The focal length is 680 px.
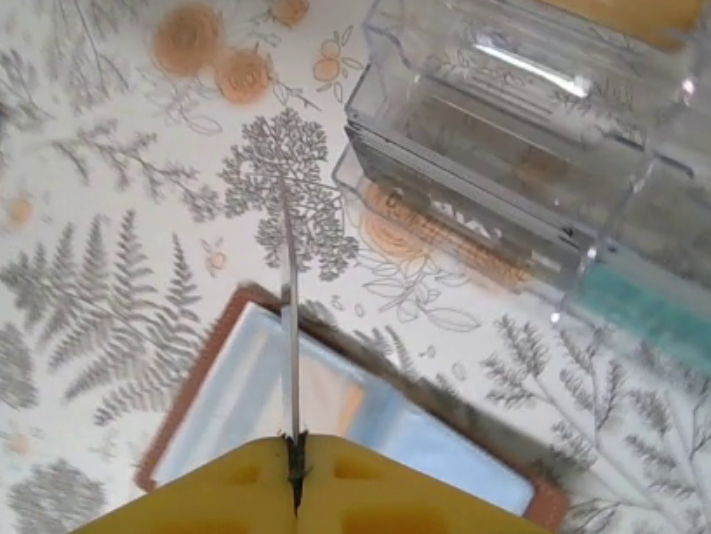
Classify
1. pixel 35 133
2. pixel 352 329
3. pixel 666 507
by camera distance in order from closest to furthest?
pixel 666 507, pixel 352 329, pixel 35 133

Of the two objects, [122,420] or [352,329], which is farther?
[122,420]

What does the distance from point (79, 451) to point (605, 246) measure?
0.257 m

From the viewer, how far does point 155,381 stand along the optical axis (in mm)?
319

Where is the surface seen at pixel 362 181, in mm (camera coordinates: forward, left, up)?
(300, -3, 38)

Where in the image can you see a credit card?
(291, 345)

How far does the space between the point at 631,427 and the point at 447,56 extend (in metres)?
0.165

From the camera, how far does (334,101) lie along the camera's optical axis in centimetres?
30.8

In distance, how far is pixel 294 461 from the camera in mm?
84

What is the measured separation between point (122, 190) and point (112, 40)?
0.278 feet

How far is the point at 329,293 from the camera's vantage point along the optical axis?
0.984 feet

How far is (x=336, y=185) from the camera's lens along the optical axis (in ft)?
0.997

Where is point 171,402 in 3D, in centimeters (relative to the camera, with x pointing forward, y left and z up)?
(31.6, 8.6, -6.3)

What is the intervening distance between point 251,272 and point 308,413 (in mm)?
70

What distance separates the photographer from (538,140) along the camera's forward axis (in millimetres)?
282

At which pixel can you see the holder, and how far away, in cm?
(505,134), 28.6 cm

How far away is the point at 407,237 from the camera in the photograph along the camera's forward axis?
0.293 metres

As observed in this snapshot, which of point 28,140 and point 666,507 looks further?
point 28,140

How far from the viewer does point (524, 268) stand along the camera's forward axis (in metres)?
0.273
